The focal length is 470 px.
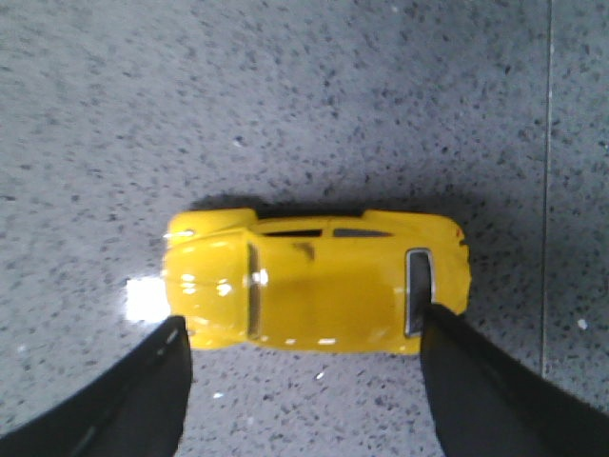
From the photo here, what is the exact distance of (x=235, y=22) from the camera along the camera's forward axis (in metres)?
0.17

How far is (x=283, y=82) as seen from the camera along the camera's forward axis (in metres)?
0.17

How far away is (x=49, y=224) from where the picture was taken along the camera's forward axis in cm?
18.4

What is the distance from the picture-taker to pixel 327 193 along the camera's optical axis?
174mm

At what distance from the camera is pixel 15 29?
0.18 metres

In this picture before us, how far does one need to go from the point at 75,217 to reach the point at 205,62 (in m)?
0.08

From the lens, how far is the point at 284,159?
0.17 m

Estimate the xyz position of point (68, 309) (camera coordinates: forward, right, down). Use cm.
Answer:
(18.5, -9.1, 3.6)

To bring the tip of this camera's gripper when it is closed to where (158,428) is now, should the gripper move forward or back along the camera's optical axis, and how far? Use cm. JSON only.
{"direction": "back", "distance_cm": 2.6}

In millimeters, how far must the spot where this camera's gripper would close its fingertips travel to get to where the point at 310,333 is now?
23

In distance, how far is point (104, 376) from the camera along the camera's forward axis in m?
0.09

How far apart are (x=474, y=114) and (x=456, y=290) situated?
63 mm

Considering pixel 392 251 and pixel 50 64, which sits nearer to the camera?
pixel 392 251

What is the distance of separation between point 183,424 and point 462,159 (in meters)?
0.12

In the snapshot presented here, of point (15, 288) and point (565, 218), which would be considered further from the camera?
point (15, 288)

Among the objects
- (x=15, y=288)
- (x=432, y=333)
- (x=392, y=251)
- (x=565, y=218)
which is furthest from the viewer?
(x=15, y=288)

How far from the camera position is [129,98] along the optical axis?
0.585 feet

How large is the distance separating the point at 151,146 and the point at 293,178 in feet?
0.18

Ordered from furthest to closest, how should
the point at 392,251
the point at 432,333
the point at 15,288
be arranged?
the point at 15,288 → the point at 392,251 → the point at 432,333

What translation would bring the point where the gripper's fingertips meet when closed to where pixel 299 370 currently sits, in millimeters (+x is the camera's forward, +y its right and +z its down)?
(62, -4, 26)

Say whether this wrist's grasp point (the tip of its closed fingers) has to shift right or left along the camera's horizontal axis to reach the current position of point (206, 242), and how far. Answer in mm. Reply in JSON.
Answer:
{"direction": "left", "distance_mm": 34}

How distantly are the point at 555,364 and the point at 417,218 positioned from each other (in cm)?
7.6

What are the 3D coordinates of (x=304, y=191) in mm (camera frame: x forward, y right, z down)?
(174, 1, -10)

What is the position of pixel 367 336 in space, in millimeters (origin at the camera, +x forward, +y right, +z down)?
(139, 20, 35)

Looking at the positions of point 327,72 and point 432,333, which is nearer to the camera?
point 432,333

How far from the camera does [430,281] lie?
0.14 meters
